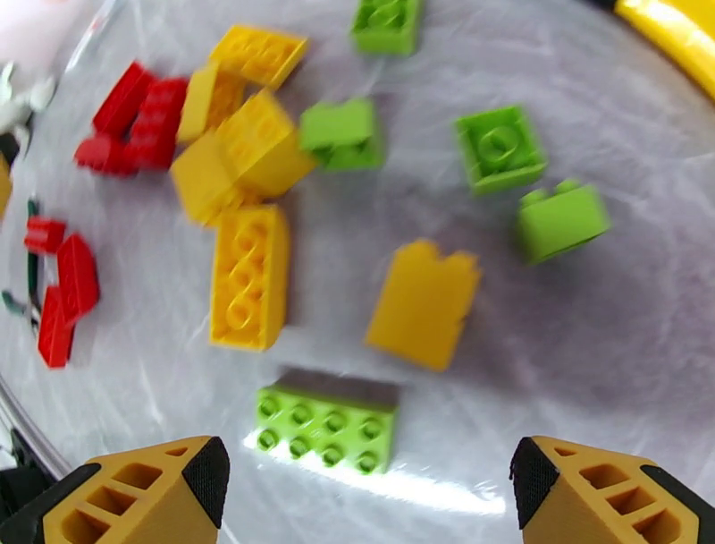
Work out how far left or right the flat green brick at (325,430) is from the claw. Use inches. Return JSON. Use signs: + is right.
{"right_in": -0.8}
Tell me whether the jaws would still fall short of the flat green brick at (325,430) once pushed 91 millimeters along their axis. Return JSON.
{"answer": false}
